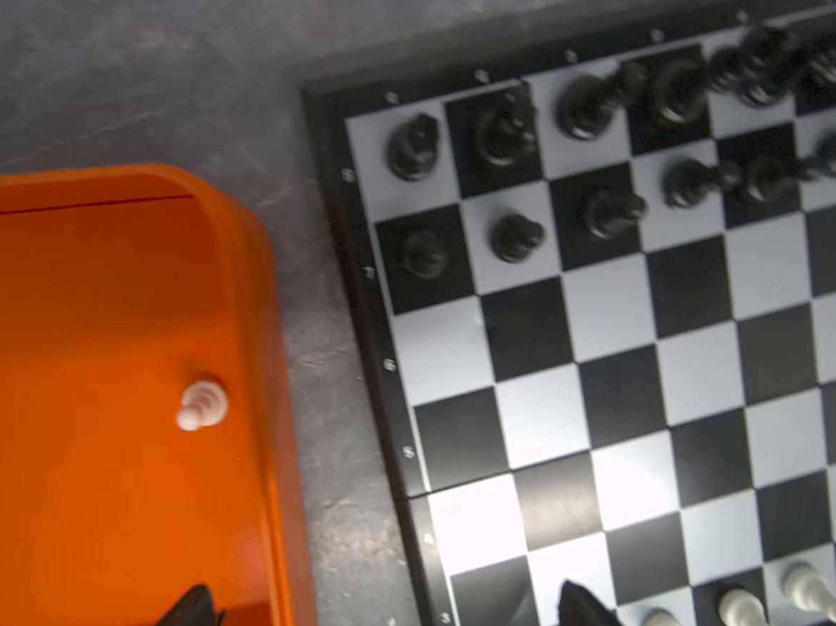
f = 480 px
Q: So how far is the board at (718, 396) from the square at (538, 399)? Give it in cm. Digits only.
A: 7.1
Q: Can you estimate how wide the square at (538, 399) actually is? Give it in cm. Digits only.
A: 3.1
